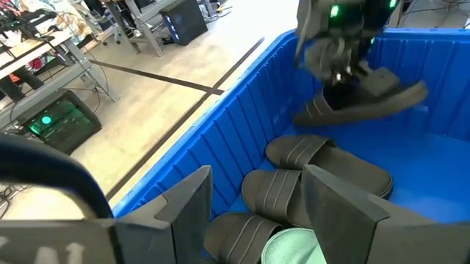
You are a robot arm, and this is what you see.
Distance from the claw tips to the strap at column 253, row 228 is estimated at twelve inches.
